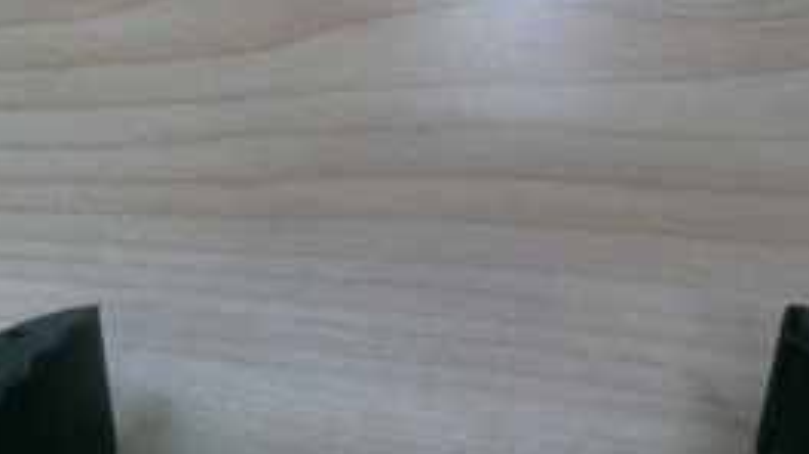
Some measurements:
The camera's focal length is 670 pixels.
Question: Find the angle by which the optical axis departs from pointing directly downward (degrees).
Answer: About 29 deg.

